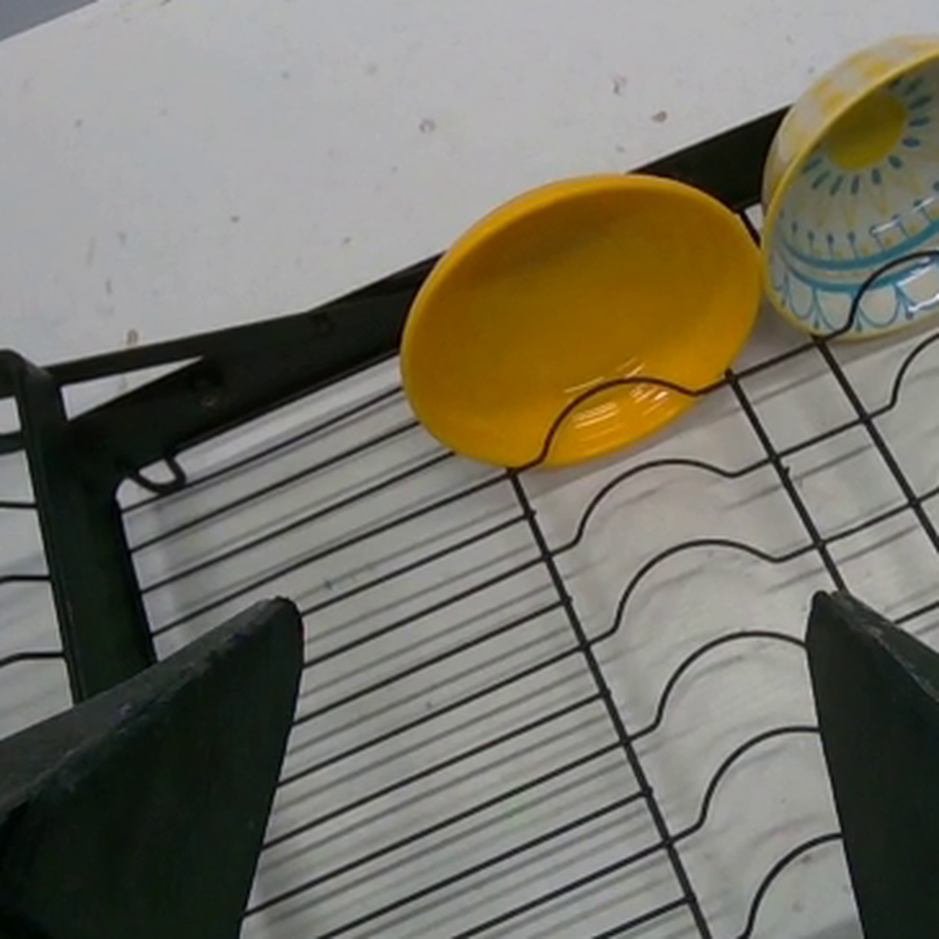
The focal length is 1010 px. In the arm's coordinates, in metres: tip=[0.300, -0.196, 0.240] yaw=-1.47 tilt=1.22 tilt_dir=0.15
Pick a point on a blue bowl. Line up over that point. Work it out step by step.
Blue bowl: pixel (924, 179)
Where the gripper would land: (666, 740)
Offset right in the image ≈ 0.106 m
Offset up in the image ≈ 0.205 m
Image right, in the arm's axes = (cos(yaw), sin(yaw)) = (cos(-1.47), sin(-1.47)) = (0.101, -0.995)
Image up, in the arm's axes = (-sin(yaw), cos(yaw)) = (0.995, 0.101)
Move = offset right × image right + offset up × image up = 0.106 × (0.101, -0.995) + 0.205 × (0.995, 0.101) = (0.215, -0.085) m
Goal = tip + move = (0.300, -0.196) + (0.215, -0.085) = (0.515, -0.281) m
Distance to move = √(0.215² + (-0.085)²) = 0.231 m
Already lined up (within 0.02 m)? 0.231 ≥ 0.02, so no
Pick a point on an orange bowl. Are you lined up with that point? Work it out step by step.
Orange bowl: pixel (584, 321)
Where the gripper would land: (666, 740)
Offset right in the image ≈ -0.022 m
Offset up in the image ≈ 0.138 m
Image right, in the arm's axes = (cos(yaw), sin(yaw)) = (cos(-1.47), sin(-1.47)) = (0.101, -0.995)
Image up, in the arm's axes = (-sin(yaw), cos(yaw)) = (0.995, 0.101)
Move = offset right × image right + offset up × image up = -0.022 × (0.101, -0.995) + 0.138 × (0.995, 0.101) = (0.135, 0.036) m
Goal = tip + move = (0.300, -0.196) + (0.135, 0.036) = (0.435, -0.160) m
Distance to move = √(0.135² + 0.036²) = 0.140 m
Lined up (within 0.02 m)? 0.140 ≥ 0.02, so no
